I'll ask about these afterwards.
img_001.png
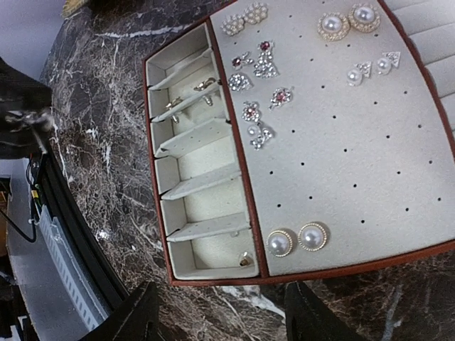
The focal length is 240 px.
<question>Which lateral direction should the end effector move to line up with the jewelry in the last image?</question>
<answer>right</answer>
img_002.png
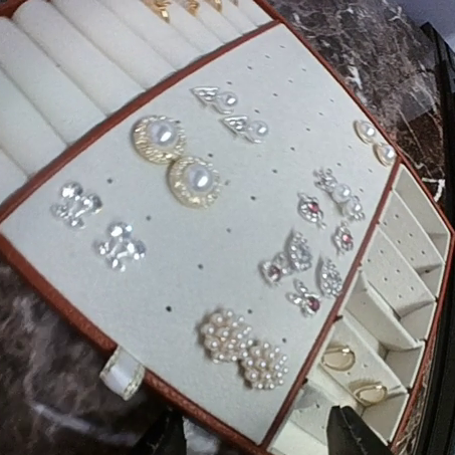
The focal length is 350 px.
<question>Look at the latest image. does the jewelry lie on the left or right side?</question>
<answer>left</answer>
